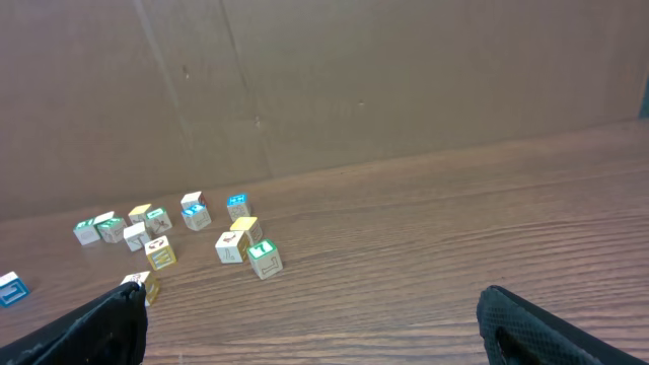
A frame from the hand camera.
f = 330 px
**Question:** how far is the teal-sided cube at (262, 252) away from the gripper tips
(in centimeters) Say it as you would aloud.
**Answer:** Thirty centimetres

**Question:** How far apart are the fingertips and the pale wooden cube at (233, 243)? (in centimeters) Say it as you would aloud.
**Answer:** Thirty-four centimetres

